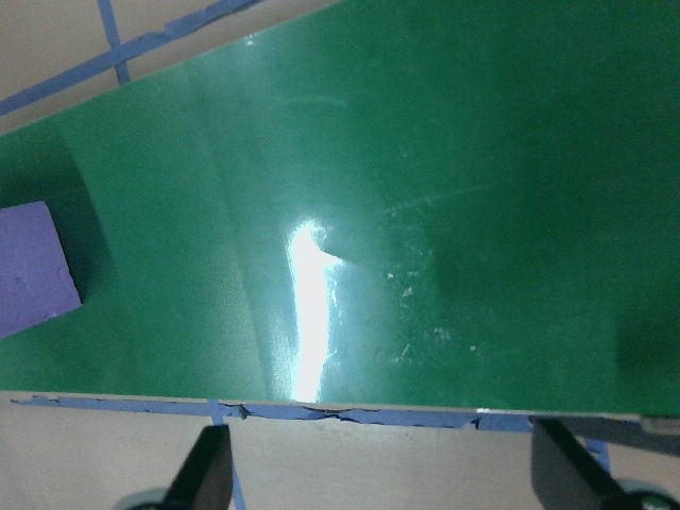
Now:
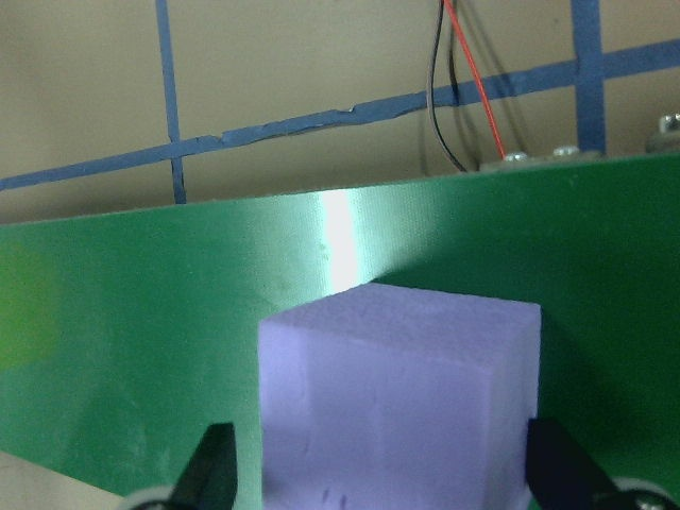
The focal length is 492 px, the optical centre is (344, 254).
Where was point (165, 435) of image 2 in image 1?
[158, 320]
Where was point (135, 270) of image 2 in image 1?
[99, 161]
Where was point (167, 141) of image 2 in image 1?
[108, 48]
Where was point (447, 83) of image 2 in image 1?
out of view
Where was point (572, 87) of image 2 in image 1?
out of view
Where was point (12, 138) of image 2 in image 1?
out of view
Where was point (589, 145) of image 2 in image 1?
out of view
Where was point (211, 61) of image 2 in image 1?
out of view
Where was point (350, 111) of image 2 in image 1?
out of view
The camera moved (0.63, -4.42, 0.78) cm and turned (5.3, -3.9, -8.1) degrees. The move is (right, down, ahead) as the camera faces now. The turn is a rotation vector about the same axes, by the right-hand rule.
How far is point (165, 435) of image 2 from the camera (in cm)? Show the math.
In image 1: (158, 320)
Lens distortion: small
Without the rotation = (158, 320) rotated by (-5.3, 3.9, 8.1) degrees = (182, 340)
Parallax in y = 340 − 435 = -95 px
Pixels from centre = 340 − 254 = 86 px
Depth = (focal length × move down − pixels from centre × move ahead) ÷ parallax = (492 × (-4.42) − 86 × 0.78) ÷ (-95) = (-2174.64 − 67.08) ÷ (-95) = -2241.72 ÷ (-95) = 23.6 cm
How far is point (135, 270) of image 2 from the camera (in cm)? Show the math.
In image 1: (99, 161)
Lens distortion: small
Without the rotation = (99, 161) rotated by (-5.3, 3.9, 8.1) degrees = (154, 180)
Parallax in y = 180 − 270 = -90 px
Pixels from centre = 180 − 254 = -74 px
Depth = (focal length × move down − pixels from centre × move ahead) ÷ parallax = (492 × (-4.42) − (-74) × 0.78) ÷ (-90) = (-2174.64 − (-57.72)) ÷ (-90) = -2116.92 ÷ (-90) = 23.5 cm
